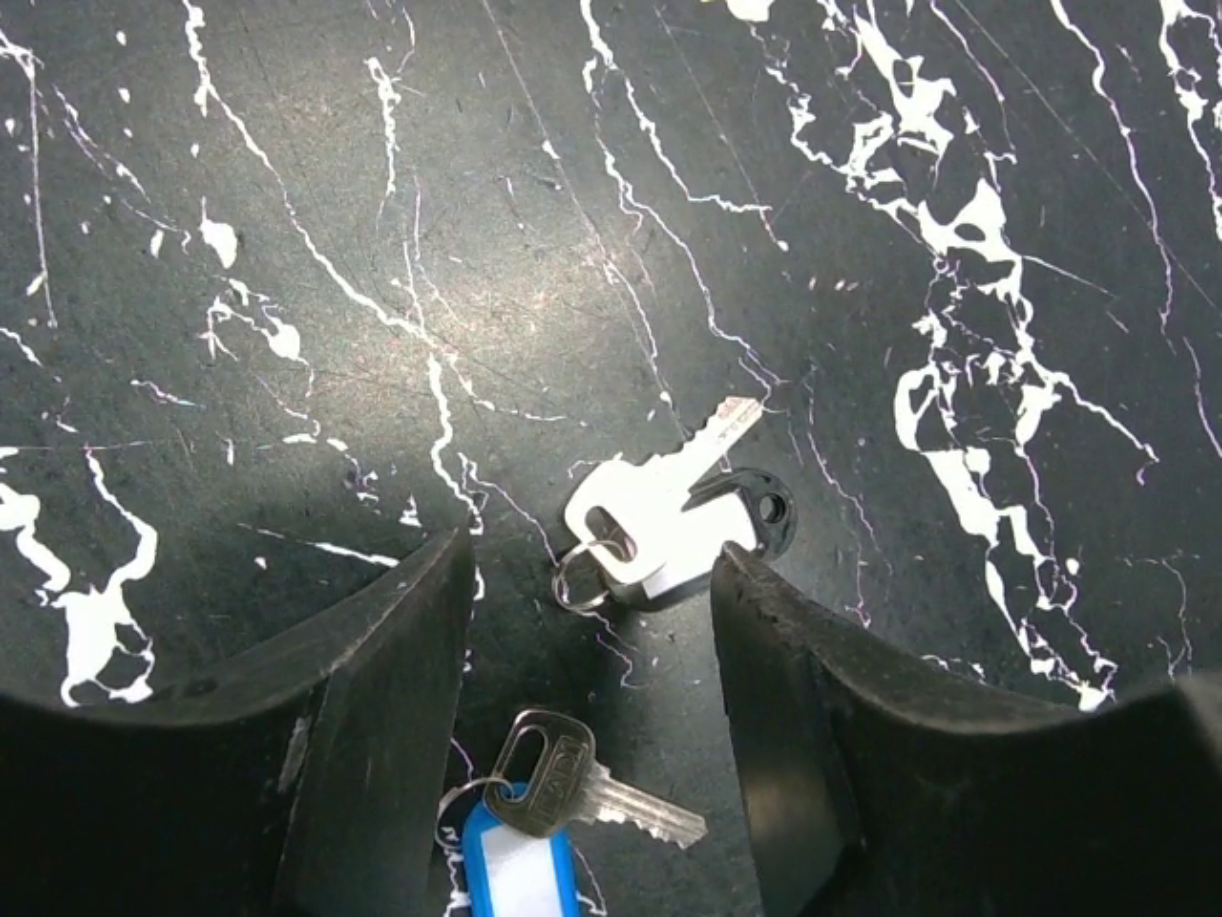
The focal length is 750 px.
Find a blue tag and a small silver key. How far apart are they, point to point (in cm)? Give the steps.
Blue tag: at (520, 877), depth ≈ 15.3 cm
Small silver key: at (569, 788), depth ≈ 15.7 cm
Gap across the image ≈ 2.0 cm
Depth gap = 15.7 - 15.3 = 0.4 cm
Distance = sqrt(gap across the image^2 + depth gap^2) = sqrt(2.0^2 + 0.4^2) = 2.0 cm
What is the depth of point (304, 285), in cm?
14.7
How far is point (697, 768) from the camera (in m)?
0.170
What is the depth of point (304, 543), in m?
0.146
